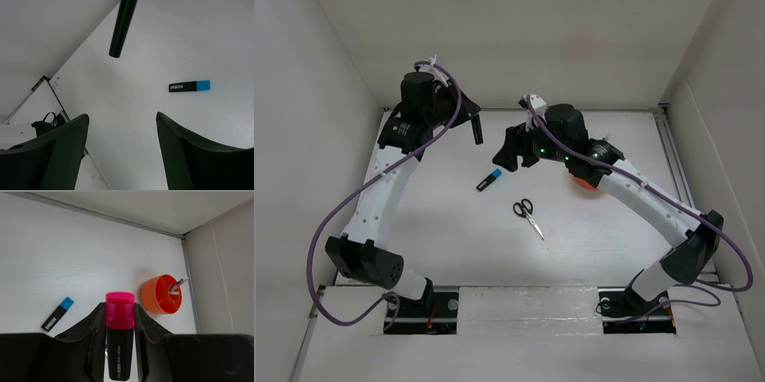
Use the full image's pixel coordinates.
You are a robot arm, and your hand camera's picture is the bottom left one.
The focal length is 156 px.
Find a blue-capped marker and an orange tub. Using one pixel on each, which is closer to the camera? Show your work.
Blue-capped marker: at (57, 314), depth ~ 41.8 cm
Orange tub: at (162, 294), depth ~ 55.9 cm
Comparison: 41.8 < 55.9
Answer: blue-capped marker
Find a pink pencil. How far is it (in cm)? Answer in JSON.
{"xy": [184, 281], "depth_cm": 54.0}
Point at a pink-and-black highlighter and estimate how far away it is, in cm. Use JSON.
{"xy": [119, 331], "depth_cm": 14.0}
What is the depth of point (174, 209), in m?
0.615
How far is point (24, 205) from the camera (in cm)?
42.7
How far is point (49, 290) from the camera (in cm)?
42.8
